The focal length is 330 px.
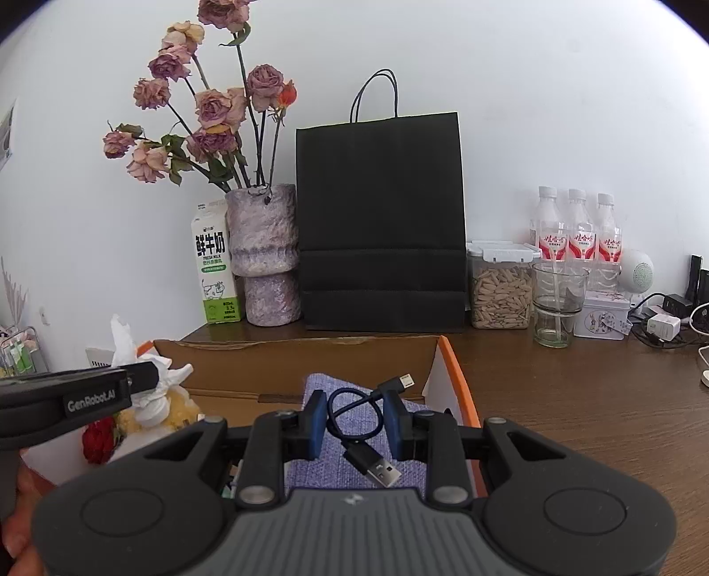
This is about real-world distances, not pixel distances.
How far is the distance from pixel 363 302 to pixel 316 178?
205 millimetres

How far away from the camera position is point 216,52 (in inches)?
19.40

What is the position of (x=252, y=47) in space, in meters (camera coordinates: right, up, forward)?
(-0.211, 0.560, 0.479)

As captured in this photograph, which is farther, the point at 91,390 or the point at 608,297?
the point at 608,297

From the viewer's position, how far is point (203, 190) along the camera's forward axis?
620 mm

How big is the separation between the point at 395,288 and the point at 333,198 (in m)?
0.165

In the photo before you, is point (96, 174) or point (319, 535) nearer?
point (319, 535)

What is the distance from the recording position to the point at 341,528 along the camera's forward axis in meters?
0.047

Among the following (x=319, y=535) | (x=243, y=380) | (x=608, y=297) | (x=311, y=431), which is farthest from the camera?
(x=608, y=297)

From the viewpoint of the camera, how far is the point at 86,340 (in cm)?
91.5

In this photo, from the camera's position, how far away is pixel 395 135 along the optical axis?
421 mm

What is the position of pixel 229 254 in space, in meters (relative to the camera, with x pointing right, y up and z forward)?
(-0.229, 0.119, 0.564)

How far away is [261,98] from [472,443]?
1.575ft

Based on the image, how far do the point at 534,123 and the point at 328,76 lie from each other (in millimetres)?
379

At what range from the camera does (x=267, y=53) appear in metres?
0.482

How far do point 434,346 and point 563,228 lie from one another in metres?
0.358

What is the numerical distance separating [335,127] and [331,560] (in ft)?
1.708

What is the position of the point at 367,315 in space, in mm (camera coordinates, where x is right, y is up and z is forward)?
(19, 7, 511)

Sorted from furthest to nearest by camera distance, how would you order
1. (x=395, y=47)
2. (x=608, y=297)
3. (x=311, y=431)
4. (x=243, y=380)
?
1. (x=395, y=47)
2. (x=608, y=297)
3. (x=243, y=380)
4. (x=311, y=431)

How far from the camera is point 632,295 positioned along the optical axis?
447 millimetres

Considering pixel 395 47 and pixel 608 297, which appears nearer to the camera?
pixel 608 297

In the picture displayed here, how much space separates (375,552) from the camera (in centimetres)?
4.1

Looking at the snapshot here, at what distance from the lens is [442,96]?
46.0cm
